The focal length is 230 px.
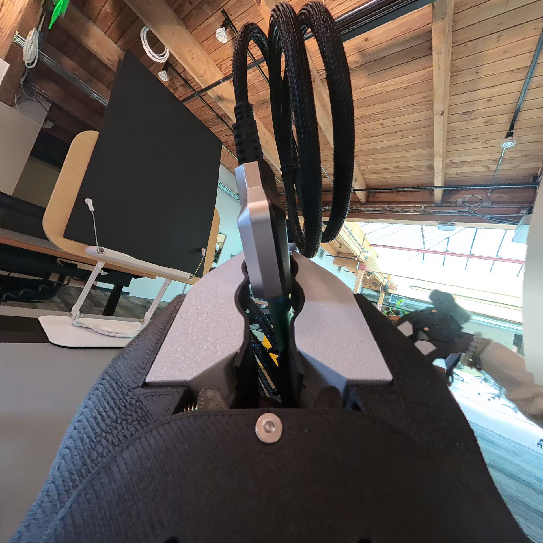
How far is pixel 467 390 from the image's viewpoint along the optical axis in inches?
168.70

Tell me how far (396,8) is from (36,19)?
11.914 feet

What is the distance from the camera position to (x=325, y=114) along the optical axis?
2.905 meters

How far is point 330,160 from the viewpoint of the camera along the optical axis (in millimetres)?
4046

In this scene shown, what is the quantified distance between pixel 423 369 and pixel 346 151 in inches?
3.00

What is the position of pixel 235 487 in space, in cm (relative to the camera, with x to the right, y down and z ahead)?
(-0.7, 3.9, 4.1)

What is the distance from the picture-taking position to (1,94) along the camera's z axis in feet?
13.581

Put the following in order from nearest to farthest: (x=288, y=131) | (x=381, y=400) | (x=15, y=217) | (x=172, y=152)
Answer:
(x=381, y=400), (x=288, y=131), (x=172, y=152), (x=15, y=217)

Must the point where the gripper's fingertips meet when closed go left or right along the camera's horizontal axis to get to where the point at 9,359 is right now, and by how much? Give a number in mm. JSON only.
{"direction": "left", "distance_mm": 330}

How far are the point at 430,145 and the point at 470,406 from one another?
13.812ft

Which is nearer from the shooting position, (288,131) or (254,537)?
(254,537)

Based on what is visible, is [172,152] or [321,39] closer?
[321,39]

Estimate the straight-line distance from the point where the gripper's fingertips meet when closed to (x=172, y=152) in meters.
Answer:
0.546

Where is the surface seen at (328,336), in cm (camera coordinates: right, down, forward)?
(1.9, 2.1, 7.5)

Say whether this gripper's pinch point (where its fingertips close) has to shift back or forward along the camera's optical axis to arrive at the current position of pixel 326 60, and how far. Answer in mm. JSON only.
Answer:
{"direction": "back", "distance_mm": 68}

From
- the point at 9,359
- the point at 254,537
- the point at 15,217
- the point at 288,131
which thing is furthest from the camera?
the point at 15,217

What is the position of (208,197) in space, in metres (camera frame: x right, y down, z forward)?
(-0.176, -0.206, 0.631)

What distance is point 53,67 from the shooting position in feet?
9.960

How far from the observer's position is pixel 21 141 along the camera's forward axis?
475.8 centimetres

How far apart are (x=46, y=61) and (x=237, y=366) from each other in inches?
193.91

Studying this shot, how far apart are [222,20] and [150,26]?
2.483 feet

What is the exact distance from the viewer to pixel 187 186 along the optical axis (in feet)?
1.893

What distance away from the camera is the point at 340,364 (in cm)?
6.6

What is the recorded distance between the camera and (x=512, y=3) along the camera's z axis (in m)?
1.678

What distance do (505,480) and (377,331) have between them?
3.081 metres

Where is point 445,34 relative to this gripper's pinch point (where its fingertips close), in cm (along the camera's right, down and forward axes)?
(133.0, -180.9, 160.1)

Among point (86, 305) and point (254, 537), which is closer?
point (254, 537)
